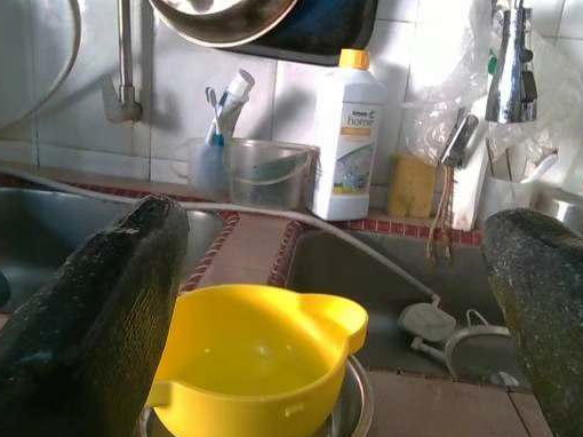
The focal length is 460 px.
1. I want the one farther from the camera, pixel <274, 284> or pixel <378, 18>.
pixel <378, 18>
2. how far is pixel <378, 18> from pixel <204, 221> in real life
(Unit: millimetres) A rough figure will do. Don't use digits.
three hundred seventy-seven millimetres
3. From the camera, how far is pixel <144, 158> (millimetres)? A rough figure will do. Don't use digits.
seven hundred thirty-four millimetres
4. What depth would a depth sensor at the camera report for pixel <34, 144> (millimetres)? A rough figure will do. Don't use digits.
seven hundred forty-five millimetres
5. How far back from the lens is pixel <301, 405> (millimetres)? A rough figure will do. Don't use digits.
two hundred eleven millimetres
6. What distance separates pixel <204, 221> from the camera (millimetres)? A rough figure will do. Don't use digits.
six hundred forty-six millimetres
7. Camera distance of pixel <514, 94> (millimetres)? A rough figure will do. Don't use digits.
four hundred sixty millimetres
